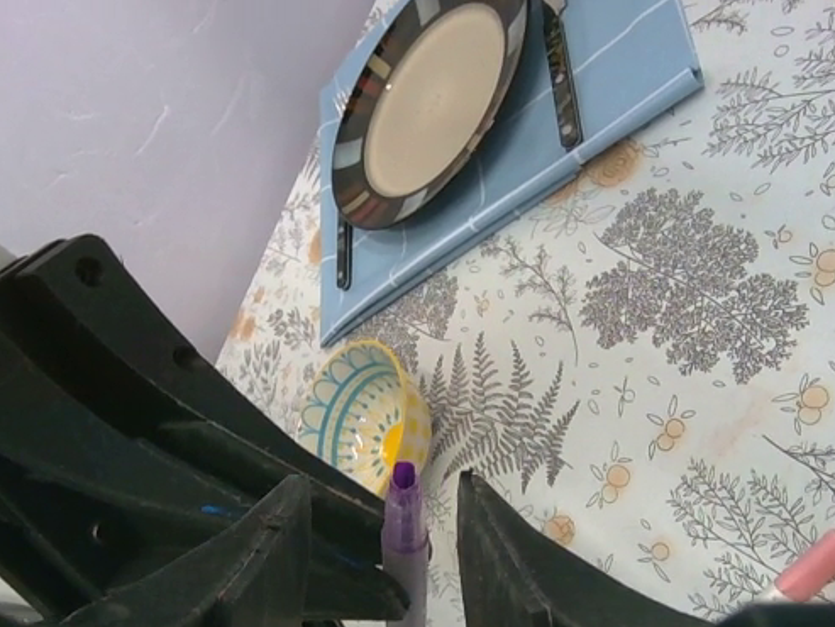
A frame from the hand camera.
the pink cap at (832, 554) sideways distance from gripper	17 cm to the right
